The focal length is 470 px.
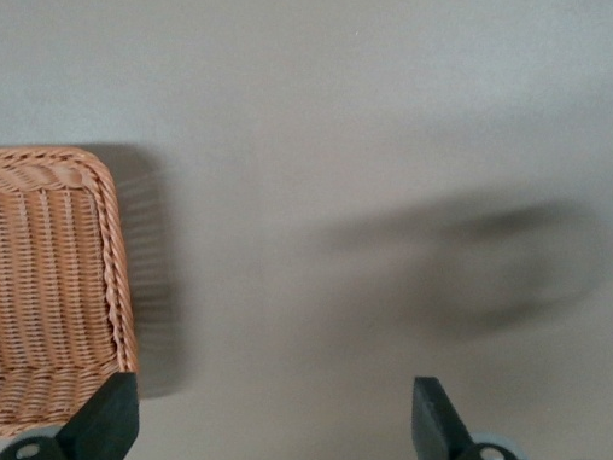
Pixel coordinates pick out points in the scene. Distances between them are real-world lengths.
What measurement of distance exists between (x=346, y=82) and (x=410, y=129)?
7.2cm

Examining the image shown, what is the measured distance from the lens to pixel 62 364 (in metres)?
0.450

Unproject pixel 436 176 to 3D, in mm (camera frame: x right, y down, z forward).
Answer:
(120, -49, 433)

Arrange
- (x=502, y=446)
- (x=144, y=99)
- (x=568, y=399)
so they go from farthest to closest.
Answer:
(x=568, y=399)
(x=144, y=99)
(x=502, y=446)

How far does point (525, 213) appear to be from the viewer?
44.3 cm

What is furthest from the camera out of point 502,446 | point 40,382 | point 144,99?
point 40,382

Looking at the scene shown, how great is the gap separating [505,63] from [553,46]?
0.046 m

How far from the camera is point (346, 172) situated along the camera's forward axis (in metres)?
0.429

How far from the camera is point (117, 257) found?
371 millimetres

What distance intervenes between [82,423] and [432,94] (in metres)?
0.385

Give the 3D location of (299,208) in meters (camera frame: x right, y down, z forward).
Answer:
(-0.006, -0.020, 0.434)

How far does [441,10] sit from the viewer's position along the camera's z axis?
0.405 m

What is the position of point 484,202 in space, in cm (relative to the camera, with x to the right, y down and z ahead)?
(16.8, -2.6, 44.0)

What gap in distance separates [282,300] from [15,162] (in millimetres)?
252

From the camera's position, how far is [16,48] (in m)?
0.396

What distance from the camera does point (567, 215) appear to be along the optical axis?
446 millimetres

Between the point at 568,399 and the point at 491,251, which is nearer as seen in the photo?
the point at 491,251

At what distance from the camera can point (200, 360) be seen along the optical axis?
458mm

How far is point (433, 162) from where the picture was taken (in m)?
0.431

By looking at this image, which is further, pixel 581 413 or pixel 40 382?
pixel 581 413

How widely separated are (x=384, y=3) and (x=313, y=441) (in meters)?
0.425

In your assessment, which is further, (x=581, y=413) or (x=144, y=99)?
(x=581, y=413)

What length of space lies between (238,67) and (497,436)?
17.68 inches
